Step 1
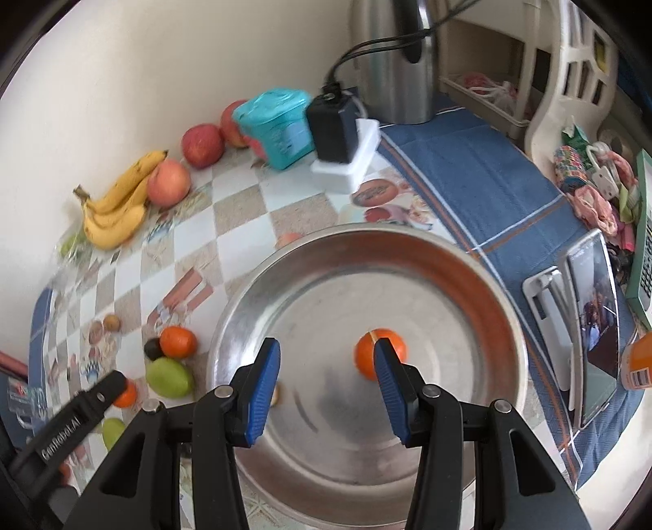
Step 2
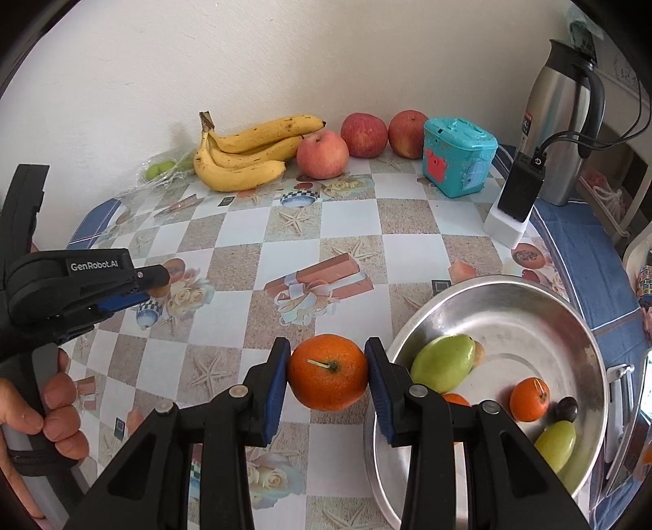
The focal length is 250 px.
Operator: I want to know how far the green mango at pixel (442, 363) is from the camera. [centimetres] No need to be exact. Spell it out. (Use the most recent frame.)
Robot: fourteen centimetres
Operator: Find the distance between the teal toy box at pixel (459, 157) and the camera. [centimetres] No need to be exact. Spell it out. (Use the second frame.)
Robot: twenty-three centimetres
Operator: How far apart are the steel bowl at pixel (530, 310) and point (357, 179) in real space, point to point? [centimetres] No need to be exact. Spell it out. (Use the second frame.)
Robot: twenty-seven centimetres
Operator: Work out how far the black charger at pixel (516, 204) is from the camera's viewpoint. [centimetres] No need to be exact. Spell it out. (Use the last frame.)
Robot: twenty centimetres
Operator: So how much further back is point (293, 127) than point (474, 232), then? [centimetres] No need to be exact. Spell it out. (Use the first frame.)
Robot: four centimetres
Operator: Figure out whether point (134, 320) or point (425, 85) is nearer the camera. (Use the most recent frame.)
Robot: point (134, 320)
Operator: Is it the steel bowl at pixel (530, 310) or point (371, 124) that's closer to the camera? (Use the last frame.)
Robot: the steel bowl at pixel (530, 310)
